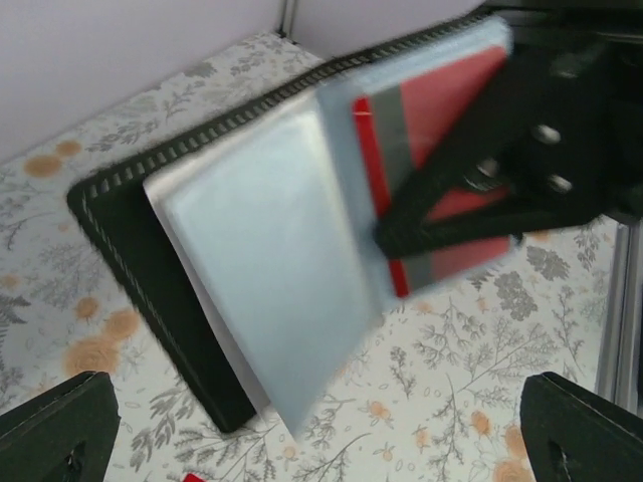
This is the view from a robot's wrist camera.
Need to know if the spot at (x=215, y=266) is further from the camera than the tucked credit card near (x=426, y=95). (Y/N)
N
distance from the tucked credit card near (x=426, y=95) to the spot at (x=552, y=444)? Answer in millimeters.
They're about 103 millimeters apart.
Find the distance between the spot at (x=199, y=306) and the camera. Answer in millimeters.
The spot at (x=199, y=306) sits about 120 millimeters away.
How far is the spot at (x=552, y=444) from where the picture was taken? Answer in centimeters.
The depth is 8.4 centimeters.
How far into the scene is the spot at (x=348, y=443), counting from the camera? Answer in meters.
About 0.392 meters from the camera.
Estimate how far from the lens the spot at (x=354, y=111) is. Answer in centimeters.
13.5 centimeters, roughly.
